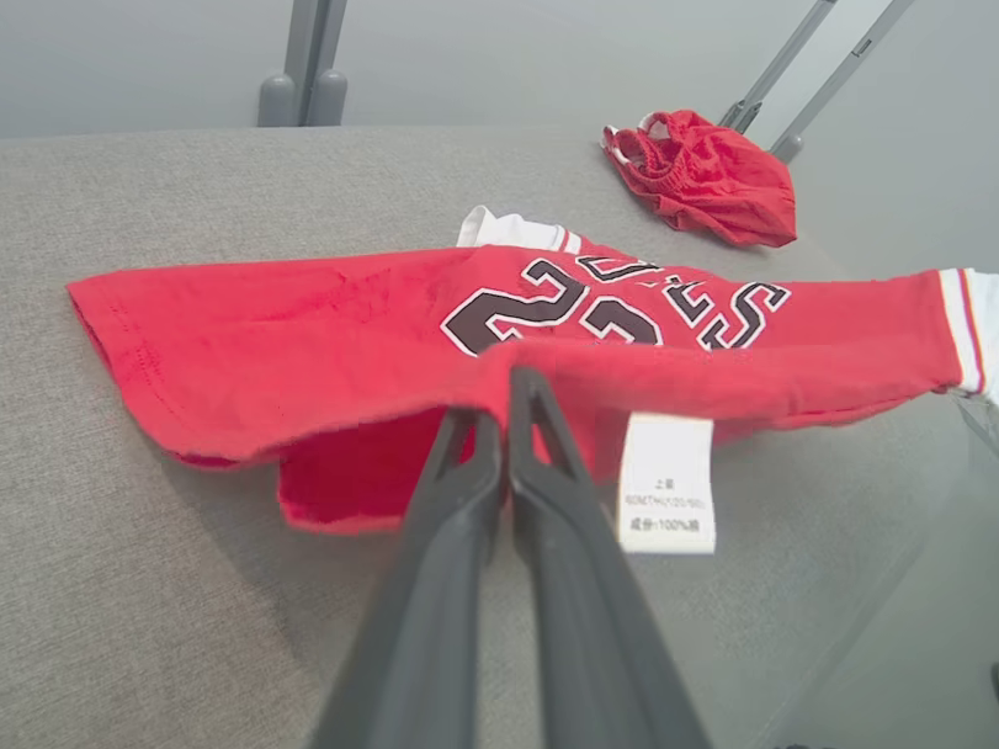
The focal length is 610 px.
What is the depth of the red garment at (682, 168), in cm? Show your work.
Physical span ≈ 19.8 cm
Edge pixels: (604, 133), (794, 220)
Apparent span = √((794 − 604)² + (220 − 133)²) = 209 px
Depth = focal length × physical span / apparent span = 610 × 19.8 / 209 = 57.8 cm
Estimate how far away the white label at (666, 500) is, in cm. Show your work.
Physical span ≈ 2.9 cm
Edge pixels: (666, 415), (666, 553)
Apparent span = 553 − 415 = 138 px
Depth = focal length × physical span / apparent span = 610 × 2.9 / 138 = 12.8 cm
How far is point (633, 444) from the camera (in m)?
0.137
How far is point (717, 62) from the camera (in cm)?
119.6
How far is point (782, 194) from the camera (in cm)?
57.7
